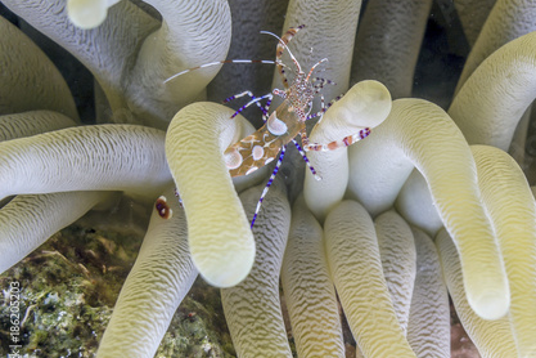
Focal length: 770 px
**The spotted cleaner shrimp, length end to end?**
23 mm.

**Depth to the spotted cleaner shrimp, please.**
82 mm.

